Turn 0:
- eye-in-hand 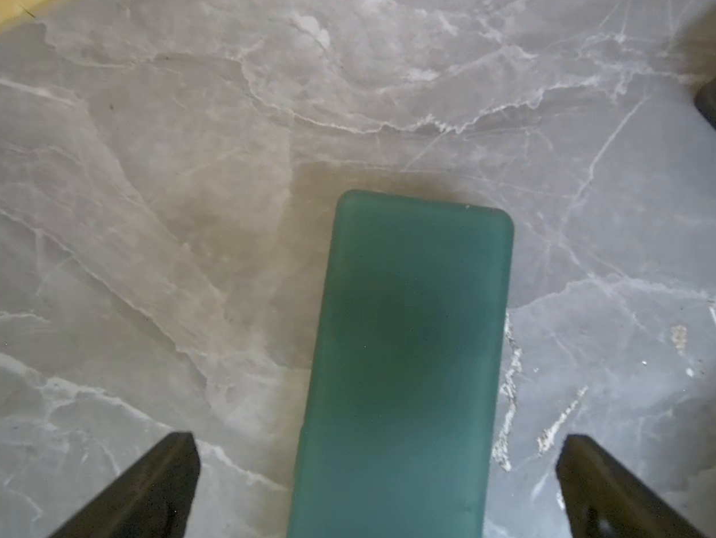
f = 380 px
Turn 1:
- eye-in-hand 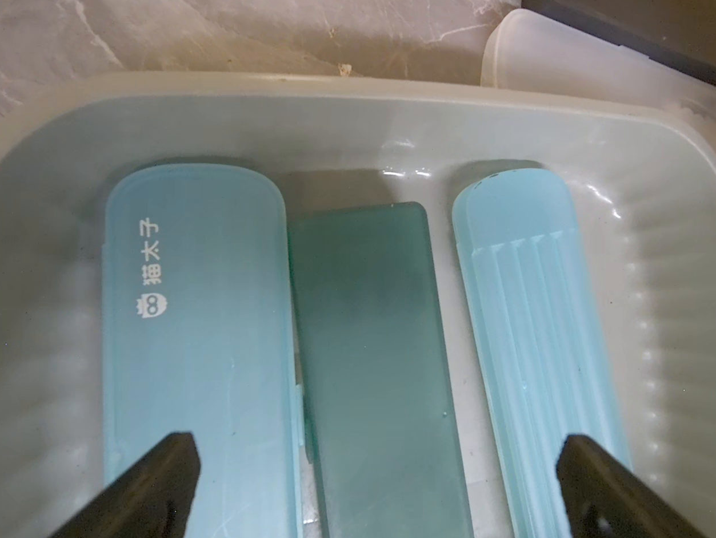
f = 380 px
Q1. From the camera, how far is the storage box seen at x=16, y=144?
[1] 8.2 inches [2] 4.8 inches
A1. [2] 4.8 inches

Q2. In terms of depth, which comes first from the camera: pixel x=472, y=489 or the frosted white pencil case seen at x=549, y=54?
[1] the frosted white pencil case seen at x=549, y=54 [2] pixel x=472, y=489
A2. [2] pixel x=472, y=489

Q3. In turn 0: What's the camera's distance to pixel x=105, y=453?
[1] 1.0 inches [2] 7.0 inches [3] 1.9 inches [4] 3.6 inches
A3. [2] 7.0 inches

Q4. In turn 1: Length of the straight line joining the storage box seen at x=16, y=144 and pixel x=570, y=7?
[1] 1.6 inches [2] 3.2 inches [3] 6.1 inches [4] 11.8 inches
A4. [4] 11.8 inches

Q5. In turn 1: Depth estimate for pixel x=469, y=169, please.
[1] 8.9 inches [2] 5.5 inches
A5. [1] 8.9 inches

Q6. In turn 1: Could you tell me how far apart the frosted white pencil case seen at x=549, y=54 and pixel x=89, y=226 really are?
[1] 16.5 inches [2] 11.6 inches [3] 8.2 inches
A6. [2] 11.6 inches

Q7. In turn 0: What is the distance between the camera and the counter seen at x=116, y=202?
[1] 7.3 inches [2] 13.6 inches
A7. [1] 7.3 inches

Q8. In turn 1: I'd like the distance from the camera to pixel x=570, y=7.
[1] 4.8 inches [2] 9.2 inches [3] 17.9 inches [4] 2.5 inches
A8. [2] 9.2 inches

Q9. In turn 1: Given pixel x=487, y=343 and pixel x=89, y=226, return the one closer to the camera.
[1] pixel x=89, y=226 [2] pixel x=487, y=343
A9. [1] pixel x=89, y=226

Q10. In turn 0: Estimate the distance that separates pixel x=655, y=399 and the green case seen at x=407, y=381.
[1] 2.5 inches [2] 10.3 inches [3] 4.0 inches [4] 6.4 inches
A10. [3] 4.0 inches

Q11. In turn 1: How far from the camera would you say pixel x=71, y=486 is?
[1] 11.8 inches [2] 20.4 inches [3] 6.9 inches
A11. [3] 6.9 inches

